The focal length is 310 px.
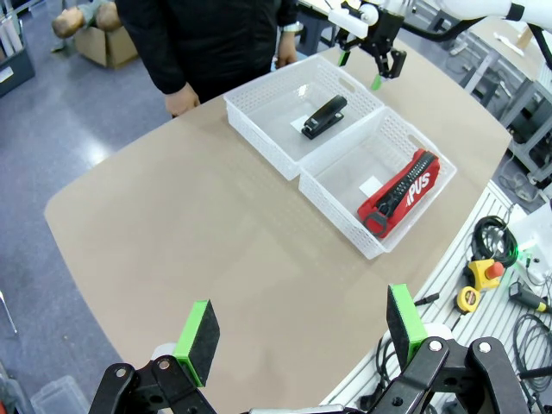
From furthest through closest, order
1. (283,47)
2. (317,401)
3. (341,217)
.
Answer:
(283,47)
(341,217)
(317,401)

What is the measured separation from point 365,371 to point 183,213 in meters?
0.480

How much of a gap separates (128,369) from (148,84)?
2236 millimetres

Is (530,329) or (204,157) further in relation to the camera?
(530,329)

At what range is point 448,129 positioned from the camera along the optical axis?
0.767 metres

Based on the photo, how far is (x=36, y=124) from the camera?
5.474 feet

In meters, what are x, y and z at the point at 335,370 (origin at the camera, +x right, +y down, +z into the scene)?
(0.093, 0.254, 0.454)

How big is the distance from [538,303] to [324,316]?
71.5cm

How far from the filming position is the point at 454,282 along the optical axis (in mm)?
705

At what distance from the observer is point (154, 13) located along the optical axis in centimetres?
51.3

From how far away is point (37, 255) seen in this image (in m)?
1.292

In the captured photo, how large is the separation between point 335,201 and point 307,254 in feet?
0.345

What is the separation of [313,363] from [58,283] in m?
1.402

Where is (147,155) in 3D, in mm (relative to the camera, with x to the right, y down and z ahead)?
(-263, -114, 586)

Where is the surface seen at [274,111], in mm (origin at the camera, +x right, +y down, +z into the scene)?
(-8, -228, 685)

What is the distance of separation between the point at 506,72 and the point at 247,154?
146.43 inches

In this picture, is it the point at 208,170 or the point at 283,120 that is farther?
the point at 283,120

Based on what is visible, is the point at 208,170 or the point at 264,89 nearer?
the point at 208,170

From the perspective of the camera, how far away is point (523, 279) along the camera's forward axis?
0.725 metres

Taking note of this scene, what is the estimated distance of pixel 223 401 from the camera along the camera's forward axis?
40.9cm

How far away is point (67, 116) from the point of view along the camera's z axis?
172.6cm

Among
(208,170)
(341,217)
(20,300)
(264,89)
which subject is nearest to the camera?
(341,217)

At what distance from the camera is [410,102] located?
792 mm
